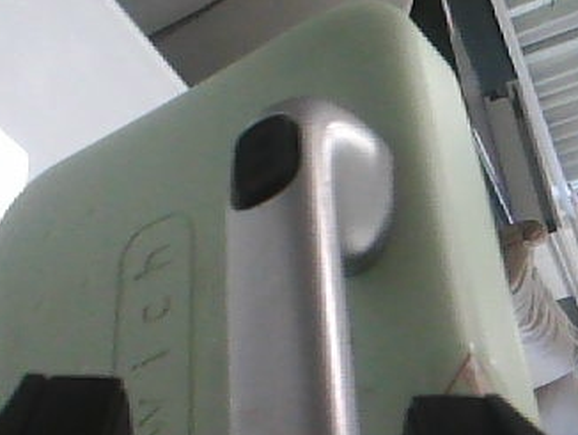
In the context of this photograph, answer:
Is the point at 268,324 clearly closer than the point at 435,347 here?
Yes

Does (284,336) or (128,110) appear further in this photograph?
(128,110)

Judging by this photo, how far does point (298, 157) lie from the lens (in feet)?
0.56

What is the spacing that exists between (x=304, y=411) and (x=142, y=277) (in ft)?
0.39

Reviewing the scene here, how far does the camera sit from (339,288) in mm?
159

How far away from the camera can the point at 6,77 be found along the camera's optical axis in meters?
0.48

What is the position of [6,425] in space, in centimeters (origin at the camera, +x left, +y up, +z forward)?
(3.2, -2.3, 9.7)

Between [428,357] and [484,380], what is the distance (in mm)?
12

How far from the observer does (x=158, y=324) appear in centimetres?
23.7

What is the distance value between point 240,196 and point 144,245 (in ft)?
0.29

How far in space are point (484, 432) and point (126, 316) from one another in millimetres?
160

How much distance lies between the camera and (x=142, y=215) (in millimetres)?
260

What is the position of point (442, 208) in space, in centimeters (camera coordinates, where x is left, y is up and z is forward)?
(-3.6, 0.2, 20.3)

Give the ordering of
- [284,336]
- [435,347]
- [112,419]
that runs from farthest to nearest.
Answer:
1. [435,347]
2. [284,336]
3. [112,419]

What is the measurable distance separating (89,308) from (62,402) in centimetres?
16.0

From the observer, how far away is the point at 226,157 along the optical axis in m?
0.25

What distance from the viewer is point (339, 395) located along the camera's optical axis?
0.466 ft

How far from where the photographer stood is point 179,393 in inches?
8.79

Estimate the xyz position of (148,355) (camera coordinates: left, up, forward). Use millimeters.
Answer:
(38, -38, 235)

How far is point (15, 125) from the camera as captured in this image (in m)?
0.47

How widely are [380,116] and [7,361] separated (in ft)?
0.47

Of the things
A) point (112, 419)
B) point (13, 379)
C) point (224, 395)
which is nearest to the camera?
point (112, 419)

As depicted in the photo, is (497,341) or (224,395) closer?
(497,341)
